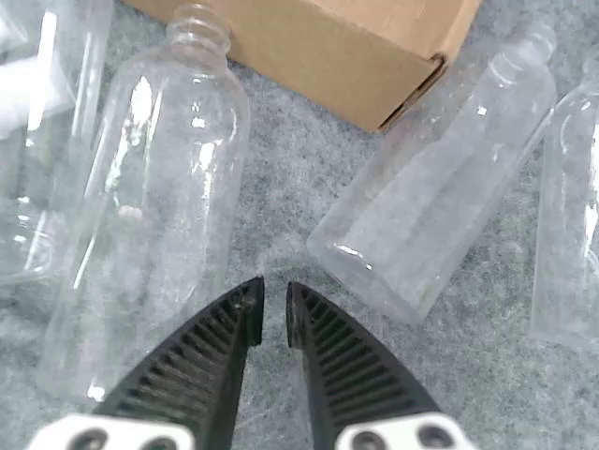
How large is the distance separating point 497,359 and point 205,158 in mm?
127

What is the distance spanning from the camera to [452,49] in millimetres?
111

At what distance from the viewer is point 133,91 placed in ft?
0.482

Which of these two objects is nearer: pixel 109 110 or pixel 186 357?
pixel 186 357

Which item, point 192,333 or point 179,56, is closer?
point 192,333

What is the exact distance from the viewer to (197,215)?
14.4 cm

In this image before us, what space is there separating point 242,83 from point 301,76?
0.078 ft

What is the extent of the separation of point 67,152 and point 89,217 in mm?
24

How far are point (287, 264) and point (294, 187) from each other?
2.8 centimetres

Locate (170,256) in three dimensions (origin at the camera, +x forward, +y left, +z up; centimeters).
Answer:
(14.1, 4.6, -1.0)

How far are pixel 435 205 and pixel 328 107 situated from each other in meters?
0.054

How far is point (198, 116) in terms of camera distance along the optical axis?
0.492ft

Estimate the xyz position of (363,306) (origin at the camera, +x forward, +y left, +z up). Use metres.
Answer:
(0.148, -0.020, -0.028)

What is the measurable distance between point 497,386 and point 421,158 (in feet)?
0.285

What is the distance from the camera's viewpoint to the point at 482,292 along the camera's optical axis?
156 millimetres

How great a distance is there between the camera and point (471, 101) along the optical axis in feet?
0.548

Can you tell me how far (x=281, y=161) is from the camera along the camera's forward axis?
15.2 cm

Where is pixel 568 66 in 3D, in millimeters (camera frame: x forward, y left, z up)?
(177, -109, 67)

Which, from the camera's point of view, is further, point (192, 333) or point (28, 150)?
point (28, 150)

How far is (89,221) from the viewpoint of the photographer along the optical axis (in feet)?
0.455

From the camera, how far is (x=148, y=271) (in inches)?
5.46
